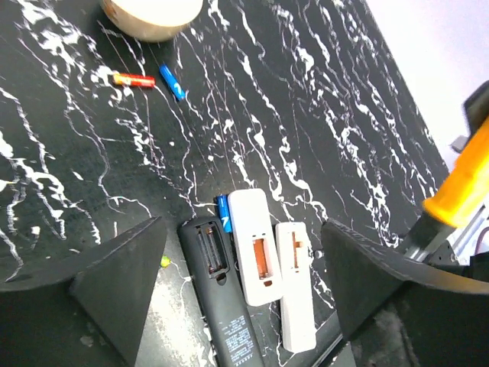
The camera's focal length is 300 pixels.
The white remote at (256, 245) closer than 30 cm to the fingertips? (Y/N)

Y.

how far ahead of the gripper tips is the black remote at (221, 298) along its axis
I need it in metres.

0.029 m in the pointing direction.

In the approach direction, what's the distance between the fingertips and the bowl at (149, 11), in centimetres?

The bowl at (149, 11): 23.9 cm.

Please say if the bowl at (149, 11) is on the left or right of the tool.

Confirmed: left.

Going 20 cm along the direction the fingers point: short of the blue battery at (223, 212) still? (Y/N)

N.

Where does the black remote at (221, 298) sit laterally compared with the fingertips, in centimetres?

About 2.3 cm to the left, I think.

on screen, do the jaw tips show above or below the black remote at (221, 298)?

In the frame, the jaw tips are above the black remote at (221, 298).

